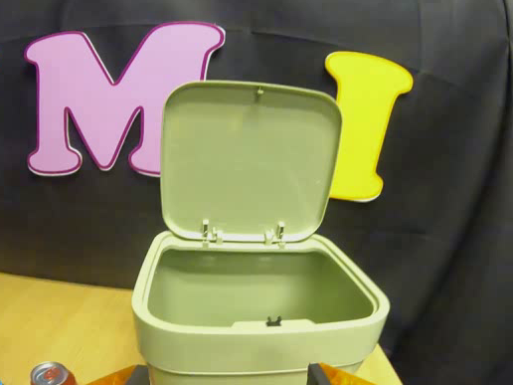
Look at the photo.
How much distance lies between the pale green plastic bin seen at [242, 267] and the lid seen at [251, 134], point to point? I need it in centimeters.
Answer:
I'd say 17.8 cm.
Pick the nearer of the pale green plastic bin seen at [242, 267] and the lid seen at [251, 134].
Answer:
The lid, by the look of it.
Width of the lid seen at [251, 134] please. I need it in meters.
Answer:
The lid seen at [251, 134]: about 0.182 m.
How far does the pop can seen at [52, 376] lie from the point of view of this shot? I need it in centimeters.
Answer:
It's about 31.4 cm away.
